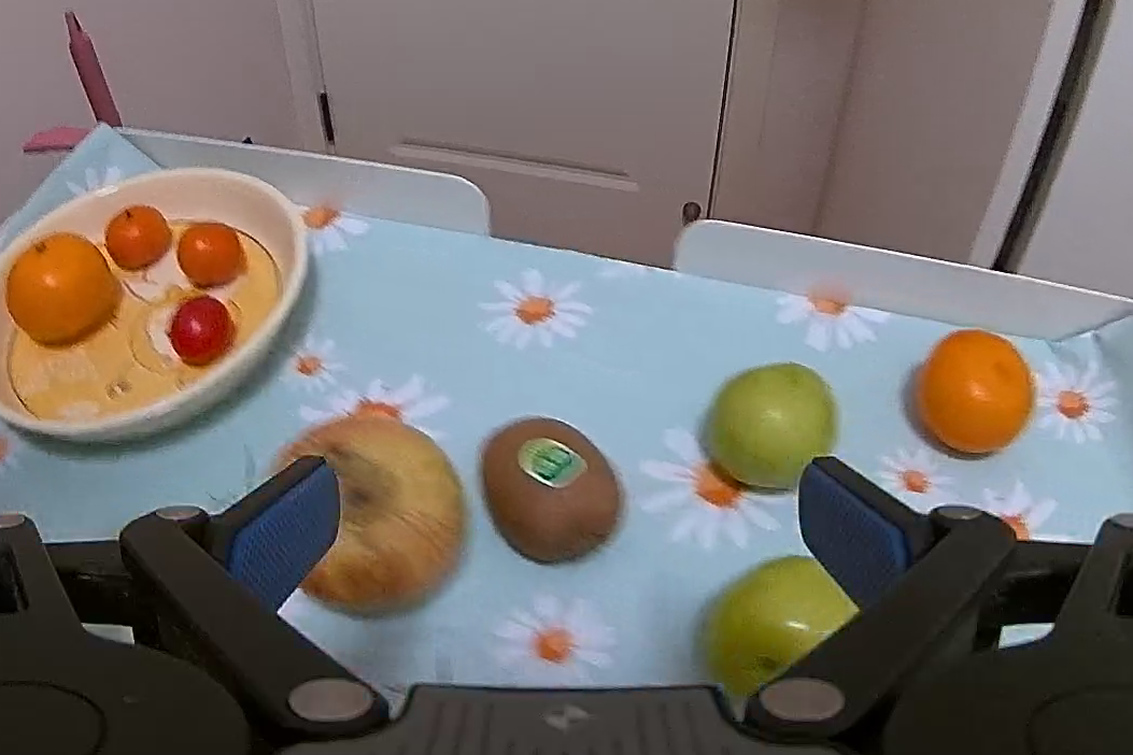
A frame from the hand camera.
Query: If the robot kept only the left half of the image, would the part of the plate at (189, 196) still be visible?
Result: yes
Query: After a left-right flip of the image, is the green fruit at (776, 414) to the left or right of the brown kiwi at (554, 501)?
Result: left
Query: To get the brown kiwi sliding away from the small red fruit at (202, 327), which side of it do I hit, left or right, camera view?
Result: left
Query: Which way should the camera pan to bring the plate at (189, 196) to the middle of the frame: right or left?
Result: left
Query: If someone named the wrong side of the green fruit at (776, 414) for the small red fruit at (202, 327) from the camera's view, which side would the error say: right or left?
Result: right
